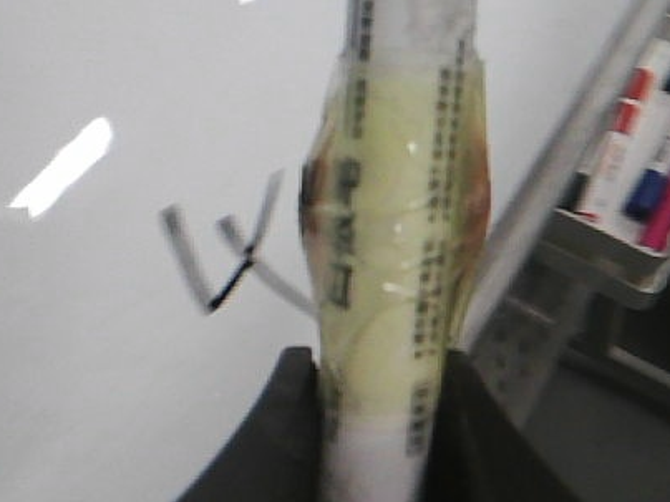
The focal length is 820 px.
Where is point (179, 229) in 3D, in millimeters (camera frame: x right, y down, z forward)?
(-45, -6, 241)

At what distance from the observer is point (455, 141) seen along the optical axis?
0.274 ft

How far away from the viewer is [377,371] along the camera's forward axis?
9.0 cm

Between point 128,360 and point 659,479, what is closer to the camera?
point 128,360

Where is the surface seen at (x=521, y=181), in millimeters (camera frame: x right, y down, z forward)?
(75, -28, 325)

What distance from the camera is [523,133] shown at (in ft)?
1.02

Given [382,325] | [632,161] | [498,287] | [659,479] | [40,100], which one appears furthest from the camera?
[659,479]

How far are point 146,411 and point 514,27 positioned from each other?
18.9 cm

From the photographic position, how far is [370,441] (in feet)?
0.30

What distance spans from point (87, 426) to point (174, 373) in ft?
0.09

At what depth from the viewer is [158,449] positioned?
0.787 ft

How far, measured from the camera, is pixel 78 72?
0.23 m

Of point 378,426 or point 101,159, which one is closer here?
point 378,426

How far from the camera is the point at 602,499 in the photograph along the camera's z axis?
3.668 feet

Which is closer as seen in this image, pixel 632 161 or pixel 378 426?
pixel 378 426

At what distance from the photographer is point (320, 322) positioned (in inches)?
3.70

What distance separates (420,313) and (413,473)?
2.0cm

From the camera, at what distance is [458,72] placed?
8.1cm

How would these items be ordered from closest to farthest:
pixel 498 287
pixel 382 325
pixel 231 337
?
pixel 382 325
pixel 231 337
pixel 498 287

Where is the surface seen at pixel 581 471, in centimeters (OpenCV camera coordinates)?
(33.8, 30.0, 114.1)

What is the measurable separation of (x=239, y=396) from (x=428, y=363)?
164 mm

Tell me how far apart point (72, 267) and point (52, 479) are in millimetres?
56
